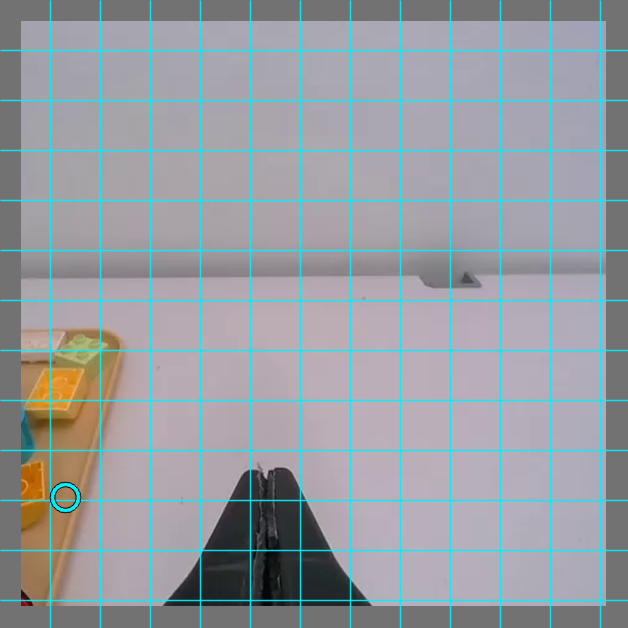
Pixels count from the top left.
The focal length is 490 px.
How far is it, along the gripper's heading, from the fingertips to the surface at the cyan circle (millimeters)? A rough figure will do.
157 millimetres
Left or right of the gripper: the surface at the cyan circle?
Left
